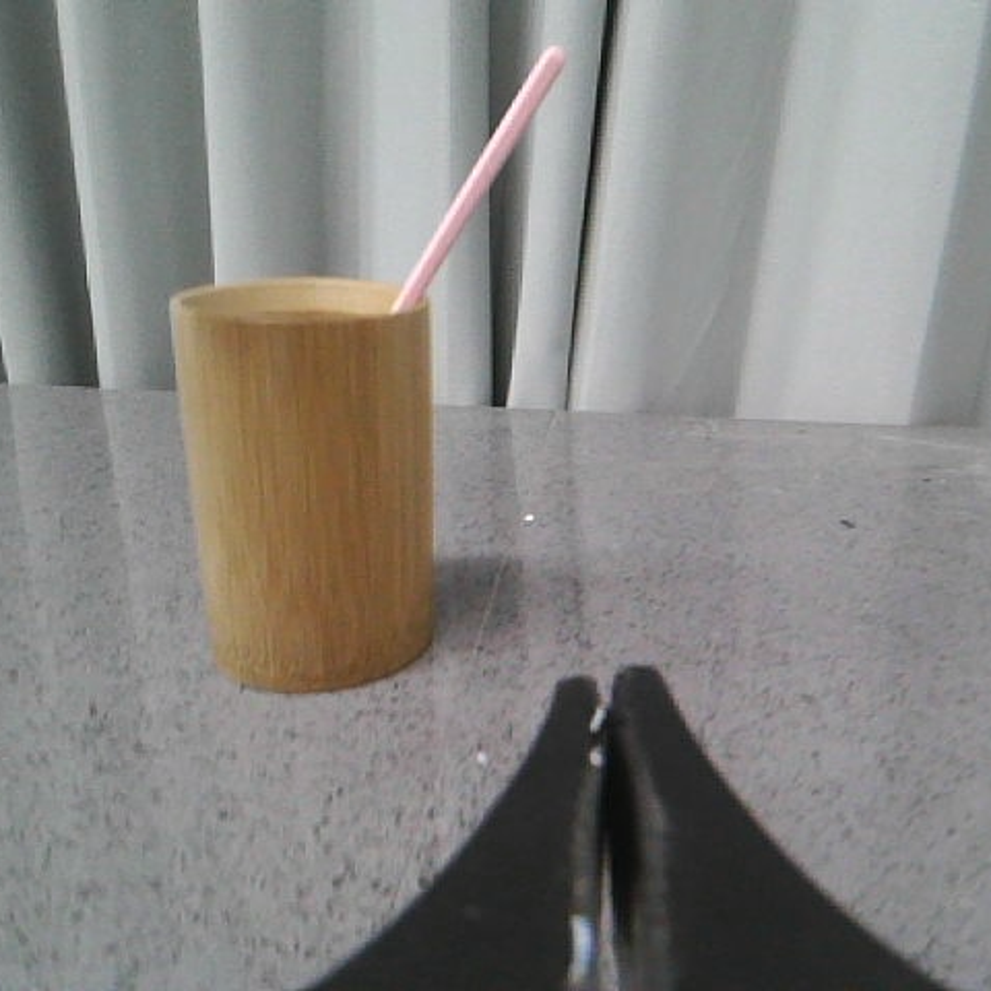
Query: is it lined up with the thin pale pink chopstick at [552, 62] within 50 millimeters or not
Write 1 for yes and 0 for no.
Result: 0
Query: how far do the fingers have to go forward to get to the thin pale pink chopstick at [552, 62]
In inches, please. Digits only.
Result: 10.3
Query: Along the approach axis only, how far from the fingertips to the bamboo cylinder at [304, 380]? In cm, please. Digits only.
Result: 20.3
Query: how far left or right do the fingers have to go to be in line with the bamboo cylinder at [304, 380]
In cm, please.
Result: left: 9.7
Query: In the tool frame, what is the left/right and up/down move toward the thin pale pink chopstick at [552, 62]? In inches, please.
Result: left: 0.9, up: 3.1
